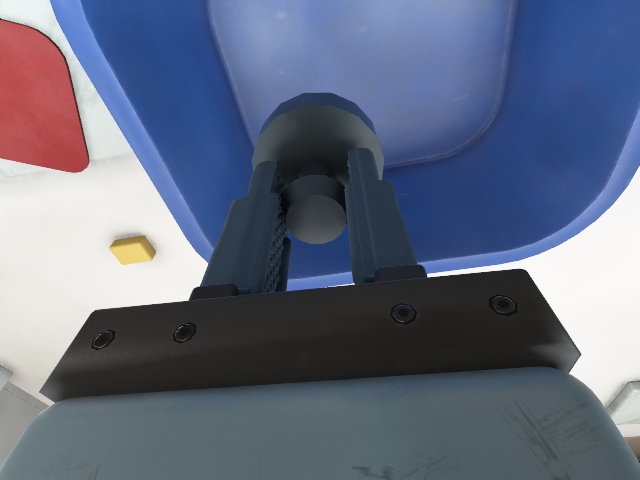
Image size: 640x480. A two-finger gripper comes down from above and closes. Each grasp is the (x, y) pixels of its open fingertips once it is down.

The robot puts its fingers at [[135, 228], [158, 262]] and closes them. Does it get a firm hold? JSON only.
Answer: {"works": true}

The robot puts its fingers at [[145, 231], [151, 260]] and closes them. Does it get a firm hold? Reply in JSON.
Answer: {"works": true}

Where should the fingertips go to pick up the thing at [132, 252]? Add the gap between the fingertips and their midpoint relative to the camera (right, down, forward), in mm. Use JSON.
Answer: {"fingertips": [[120, 230], [147, 262]], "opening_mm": 72, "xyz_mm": [-299, 12, 530]}

